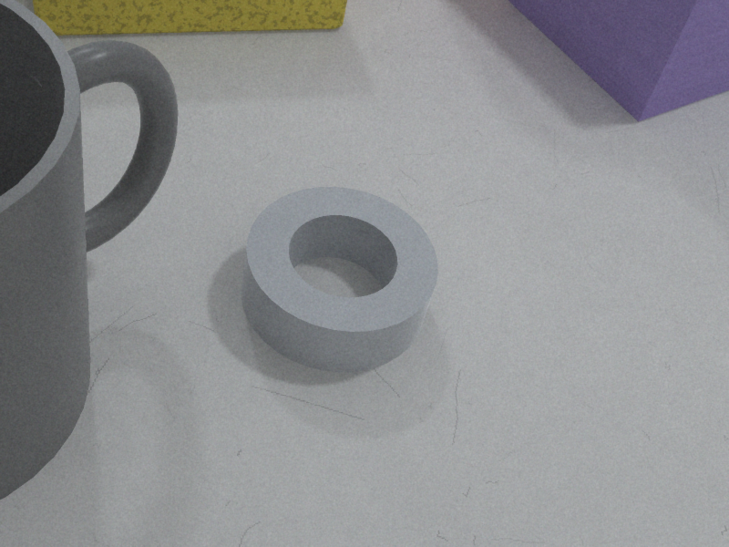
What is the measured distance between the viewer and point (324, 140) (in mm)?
361

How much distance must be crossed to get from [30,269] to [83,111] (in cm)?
15.4

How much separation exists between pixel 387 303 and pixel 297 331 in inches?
1.05

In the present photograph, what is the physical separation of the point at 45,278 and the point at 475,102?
0.215 m

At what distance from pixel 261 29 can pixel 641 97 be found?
14.6 cm

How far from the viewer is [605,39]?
0.399m

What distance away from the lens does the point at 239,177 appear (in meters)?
0.342

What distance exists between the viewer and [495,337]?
31.5cm

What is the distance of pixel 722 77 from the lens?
0.412 meters

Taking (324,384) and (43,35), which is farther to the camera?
(324,384)

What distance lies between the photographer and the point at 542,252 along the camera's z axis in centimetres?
34.3

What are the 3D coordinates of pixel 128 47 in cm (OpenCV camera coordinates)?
(-5.6, -5.4, 24.9)

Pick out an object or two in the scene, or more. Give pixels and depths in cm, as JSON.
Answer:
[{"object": "mug", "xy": [56, 223], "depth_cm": 21.1}]

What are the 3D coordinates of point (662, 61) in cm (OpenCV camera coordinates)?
(10.9, -7.7, 37.9)

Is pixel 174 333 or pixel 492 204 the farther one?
pixel 492 204

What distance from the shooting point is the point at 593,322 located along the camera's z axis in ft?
1.072

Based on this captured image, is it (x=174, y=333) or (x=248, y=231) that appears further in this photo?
(x=248, y=231)

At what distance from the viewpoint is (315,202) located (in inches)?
12.32
